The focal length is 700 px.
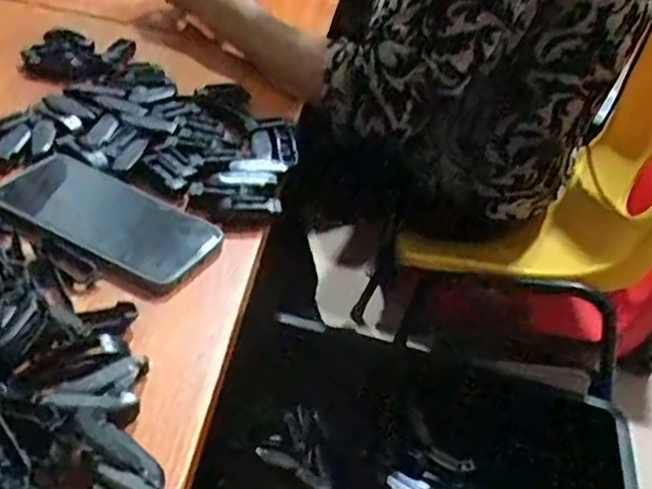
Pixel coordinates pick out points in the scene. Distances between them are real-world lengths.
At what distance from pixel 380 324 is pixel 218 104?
77.7cm

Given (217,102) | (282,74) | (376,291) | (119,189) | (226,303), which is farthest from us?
(376,291)

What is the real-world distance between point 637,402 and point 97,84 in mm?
1124

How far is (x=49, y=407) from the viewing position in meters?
0.377

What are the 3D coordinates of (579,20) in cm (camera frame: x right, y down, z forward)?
(27.9, -24.6, 76.3)

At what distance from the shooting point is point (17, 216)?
51.6 centimetres

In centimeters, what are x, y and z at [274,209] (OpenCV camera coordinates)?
(-4.1, -2.8, 55.9)

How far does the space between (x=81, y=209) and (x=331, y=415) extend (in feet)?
1.464

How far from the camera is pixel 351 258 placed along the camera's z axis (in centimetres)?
144.0

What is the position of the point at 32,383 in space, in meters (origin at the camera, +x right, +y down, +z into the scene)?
(-0.166, 0.078, 0.401)

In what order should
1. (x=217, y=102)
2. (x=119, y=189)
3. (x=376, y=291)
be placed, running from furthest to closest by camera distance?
(x=376, y=291) > (x=217, y=102) > (x=119, y=189)

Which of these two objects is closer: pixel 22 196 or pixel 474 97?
pixel 22 196

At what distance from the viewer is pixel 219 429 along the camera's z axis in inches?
32.07

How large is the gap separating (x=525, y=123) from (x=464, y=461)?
414mm

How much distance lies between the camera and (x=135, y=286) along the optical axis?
483mm

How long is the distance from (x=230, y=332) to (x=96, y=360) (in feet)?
0.292

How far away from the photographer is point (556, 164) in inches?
34.15

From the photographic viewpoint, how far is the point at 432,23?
68.3cm

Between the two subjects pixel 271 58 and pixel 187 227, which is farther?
pixel 271 58

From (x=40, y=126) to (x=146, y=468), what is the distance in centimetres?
35.9

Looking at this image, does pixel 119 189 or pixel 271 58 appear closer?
pixel 119 189

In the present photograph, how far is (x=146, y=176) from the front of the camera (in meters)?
0.571

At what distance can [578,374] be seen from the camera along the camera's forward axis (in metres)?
0.917
